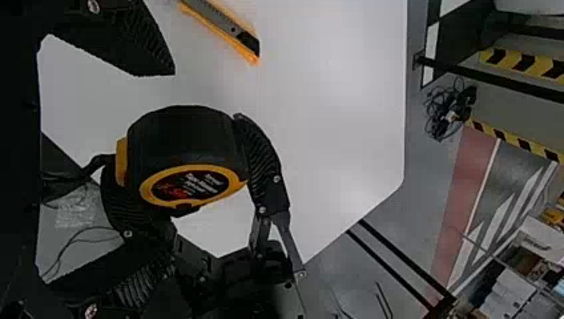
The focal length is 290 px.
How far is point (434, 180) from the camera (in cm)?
296.2
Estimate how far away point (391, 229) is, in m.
2.991
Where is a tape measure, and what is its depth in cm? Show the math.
Pixel: (181, 162)
Edge pixels: (115, 180), (235, 141)
Apparent size = √((235 - 115)² + (180 - 141)²) = 126 px
Actual size ≈ 6.9 cm
Distance = focal length × actual size / apparent size = 290 × 6.9 / 126 = 15.9 cm
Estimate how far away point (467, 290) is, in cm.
651.5
